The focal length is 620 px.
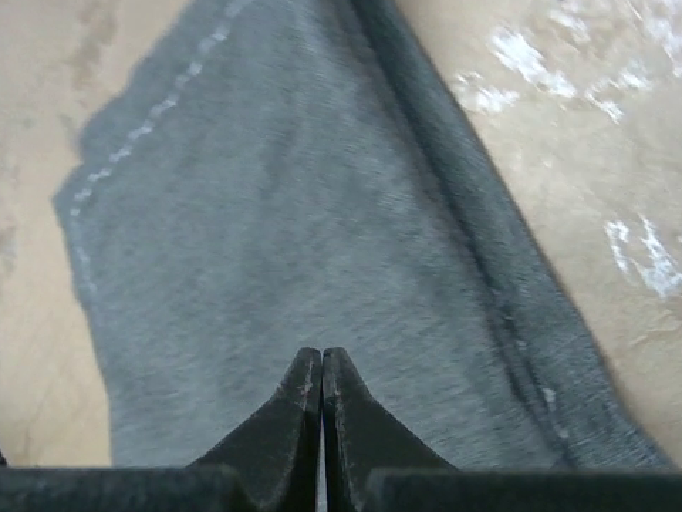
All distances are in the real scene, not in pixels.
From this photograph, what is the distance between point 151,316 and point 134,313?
0.051ft

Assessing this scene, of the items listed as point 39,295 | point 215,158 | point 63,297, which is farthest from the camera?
point 39,295

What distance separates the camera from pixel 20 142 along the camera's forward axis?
1.429 feet

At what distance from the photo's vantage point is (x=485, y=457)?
179mm

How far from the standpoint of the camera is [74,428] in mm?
378

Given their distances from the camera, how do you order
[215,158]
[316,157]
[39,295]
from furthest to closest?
[39,295] > [215,158] > [316,157]

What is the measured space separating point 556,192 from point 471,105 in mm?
40

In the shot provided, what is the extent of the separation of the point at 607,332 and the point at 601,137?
0.053 m

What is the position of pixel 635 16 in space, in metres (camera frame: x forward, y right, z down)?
(0.166, 0.077, -0.062)

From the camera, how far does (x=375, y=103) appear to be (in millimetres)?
210

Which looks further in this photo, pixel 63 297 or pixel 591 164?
pixel 63 297

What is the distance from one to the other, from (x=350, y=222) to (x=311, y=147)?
36 mm

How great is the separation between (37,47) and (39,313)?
179 millimetres

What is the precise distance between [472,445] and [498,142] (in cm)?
9.2

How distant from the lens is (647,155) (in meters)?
0.163

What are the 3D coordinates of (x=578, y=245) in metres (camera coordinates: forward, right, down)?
(0.173, 0.066, -0.003)

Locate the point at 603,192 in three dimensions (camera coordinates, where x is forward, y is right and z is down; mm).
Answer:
(169, 71, -17)

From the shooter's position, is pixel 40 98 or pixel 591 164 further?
pixel 40 98

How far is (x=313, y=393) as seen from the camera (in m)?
0.109

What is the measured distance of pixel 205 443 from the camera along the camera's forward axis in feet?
0.881

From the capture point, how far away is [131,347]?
317 millimetres

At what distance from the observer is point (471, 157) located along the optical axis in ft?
0.638

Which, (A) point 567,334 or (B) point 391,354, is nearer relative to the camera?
(A) point 567,334
